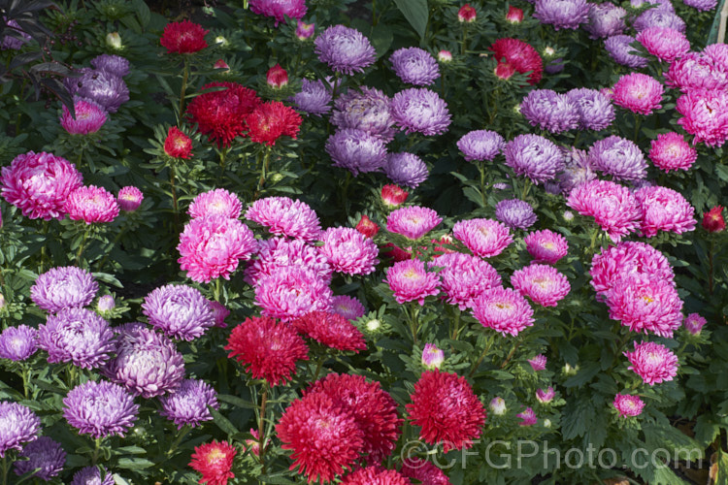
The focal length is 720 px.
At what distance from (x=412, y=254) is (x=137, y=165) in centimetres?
115

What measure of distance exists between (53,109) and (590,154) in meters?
2.08

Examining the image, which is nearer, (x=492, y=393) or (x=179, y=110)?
(x=492, y=393)

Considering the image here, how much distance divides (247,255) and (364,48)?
4.48ft

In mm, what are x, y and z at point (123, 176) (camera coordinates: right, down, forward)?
(-903, -250, 2707)

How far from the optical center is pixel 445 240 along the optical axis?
7.80ft

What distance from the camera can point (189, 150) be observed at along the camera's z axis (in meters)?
2.32

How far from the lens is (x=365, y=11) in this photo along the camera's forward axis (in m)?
4.74

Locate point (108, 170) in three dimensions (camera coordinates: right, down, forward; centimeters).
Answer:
(-86, -24, 242)

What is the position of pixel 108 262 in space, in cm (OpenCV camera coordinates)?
(-88, 7, 248)

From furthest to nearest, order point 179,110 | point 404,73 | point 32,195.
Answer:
point 404,73
point 179,110
point 32,195

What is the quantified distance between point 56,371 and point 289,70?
5.84ft

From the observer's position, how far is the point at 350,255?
2.12 metres

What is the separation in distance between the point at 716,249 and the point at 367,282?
5.50ft

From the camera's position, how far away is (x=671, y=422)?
3139 mm

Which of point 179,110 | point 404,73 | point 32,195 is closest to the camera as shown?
point 32,195

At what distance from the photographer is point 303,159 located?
121 inches

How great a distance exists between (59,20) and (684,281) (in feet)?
9.39

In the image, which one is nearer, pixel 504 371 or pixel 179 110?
pixel 504 371

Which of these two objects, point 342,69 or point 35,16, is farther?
point 342,69

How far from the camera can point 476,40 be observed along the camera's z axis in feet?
12.2

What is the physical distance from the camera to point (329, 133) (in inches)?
122

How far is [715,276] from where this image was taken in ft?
10.6
